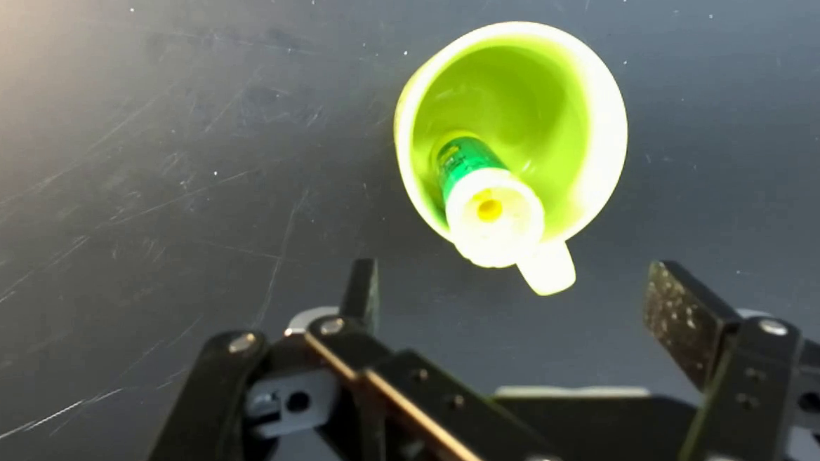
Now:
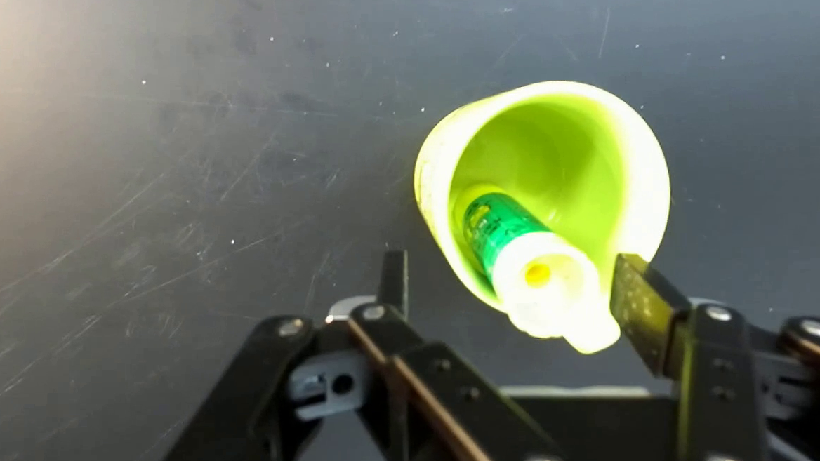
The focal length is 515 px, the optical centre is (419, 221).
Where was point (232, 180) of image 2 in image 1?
[216, 113]
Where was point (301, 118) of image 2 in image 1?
[285, 54]
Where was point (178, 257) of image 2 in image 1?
[163, 185]
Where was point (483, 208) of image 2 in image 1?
[453, 148]
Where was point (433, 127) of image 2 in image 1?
[414, 71]
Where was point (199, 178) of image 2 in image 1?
[185, 109]
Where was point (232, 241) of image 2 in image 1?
[214, 173]
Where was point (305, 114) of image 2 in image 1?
[290, 51]
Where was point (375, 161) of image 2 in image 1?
[356, 102]
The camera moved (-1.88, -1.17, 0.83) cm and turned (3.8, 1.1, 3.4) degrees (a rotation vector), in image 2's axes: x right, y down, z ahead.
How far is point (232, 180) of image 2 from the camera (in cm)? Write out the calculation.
Same point in image 1: (216, 113)
Lens distortion: small
With the camera's turn undone = (216, 113) rotated by (-3.8, -1.1, -3.4) degrees = (202, 160)
Disparity in x = 202 - 232 = -30 px
Pixels from centre = 202 - 419 = -217 px
Depth = (focal length * move right - pixels from centre * move ahead) / disparity = (515 * (-1.88) - (-217) * 0.83) / (-30) = (-968.2 - (-180.11)) / (-30) = -788.09 / (-30) = 26.3 cm
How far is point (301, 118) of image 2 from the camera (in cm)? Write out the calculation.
Same point in image 1: (285, 54)
Lens distortion: small
With the camera's turn undone = (285, 54) rotated by (-3.8, -1.1, -3.4) degrees = (268, 99)
Disparity in x = 268 - 301 = -33 px
Pixels from centre = 268 - 419 = -151 px
Depth = (focal length * move right - pixels from centre * move ahead) / disparity = (515 * (-1.88) - (-151) * 0.83) / (-33) = (-968.2 - (-125.33)) / (-33) = -842.87 / (-33) = 25.5 cm
